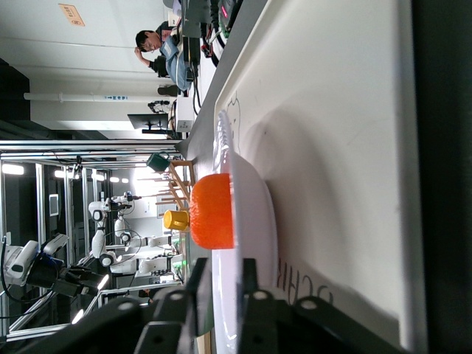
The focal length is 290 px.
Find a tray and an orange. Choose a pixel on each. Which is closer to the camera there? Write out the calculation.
Tray: pixel (332, 110), depth ≈ 13.8 cm
Orange: pixel (212, 212), depth ≈ 21.7 cm
Depths: 13.8 < 21.7
Closer: tray
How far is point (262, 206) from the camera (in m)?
0.178
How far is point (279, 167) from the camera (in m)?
0.206
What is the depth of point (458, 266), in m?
0.080
